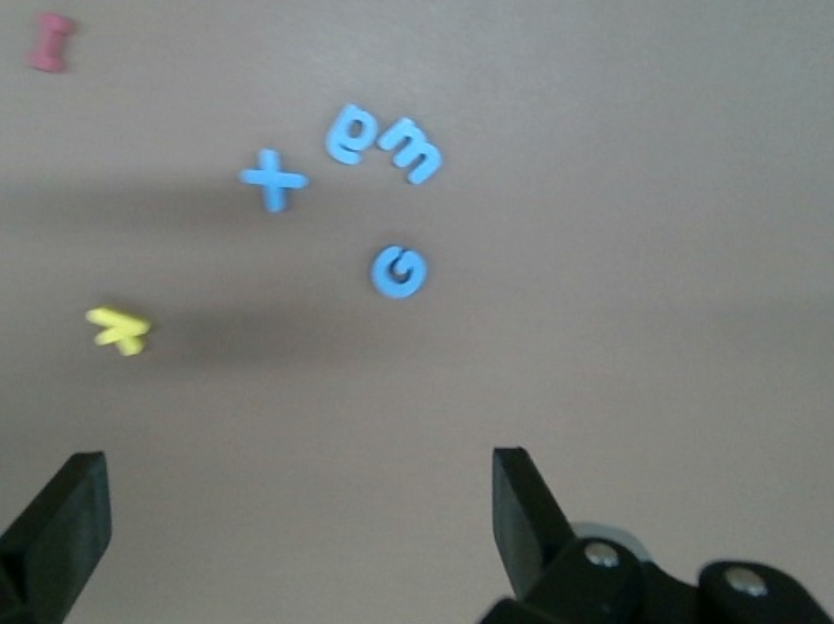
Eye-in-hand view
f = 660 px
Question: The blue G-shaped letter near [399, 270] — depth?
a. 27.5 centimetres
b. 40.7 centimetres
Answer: b

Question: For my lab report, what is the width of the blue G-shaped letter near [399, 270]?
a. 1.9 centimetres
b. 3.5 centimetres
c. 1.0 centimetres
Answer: b

